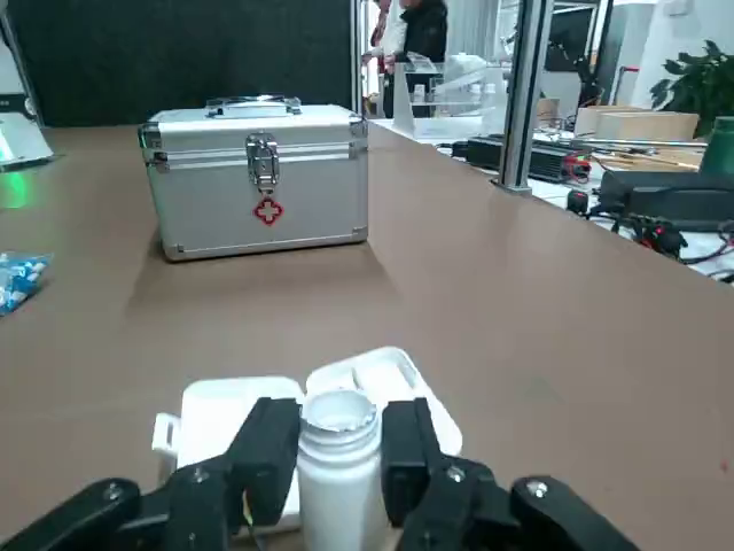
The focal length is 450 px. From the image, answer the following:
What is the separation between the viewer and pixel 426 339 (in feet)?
1.259

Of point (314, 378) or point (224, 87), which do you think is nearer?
point (314, 378)

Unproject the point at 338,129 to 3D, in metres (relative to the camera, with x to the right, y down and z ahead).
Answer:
(-0.036, -0.172, 0.505)

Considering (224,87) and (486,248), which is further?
(224,87)

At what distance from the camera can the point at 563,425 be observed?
29.3 cm

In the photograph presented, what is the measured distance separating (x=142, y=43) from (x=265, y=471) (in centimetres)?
184.6

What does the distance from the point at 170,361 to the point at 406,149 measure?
939 mm

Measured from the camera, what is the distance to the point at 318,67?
1735mm

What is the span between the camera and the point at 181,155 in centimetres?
47.1

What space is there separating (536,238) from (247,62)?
58.09 inches

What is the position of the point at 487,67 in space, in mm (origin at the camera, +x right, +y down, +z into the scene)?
(363, -658, 1362)

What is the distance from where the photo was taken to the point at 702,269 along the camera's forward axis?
51.9cm

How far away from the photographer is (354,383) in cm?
31.3

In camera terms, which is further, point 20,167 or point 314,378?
point 20,167

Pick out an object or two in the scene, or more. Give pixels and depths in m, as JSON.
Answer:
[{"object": "small white medicine bottle", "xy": [338, 466], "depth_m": 0.127}, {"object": "open white medicine box", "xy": [218, 406], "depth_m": 0.282}]

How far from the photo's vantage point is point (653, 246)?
579mm

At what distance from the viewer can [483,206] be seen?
72.7cm

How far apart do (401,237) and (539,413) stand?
0.345 m
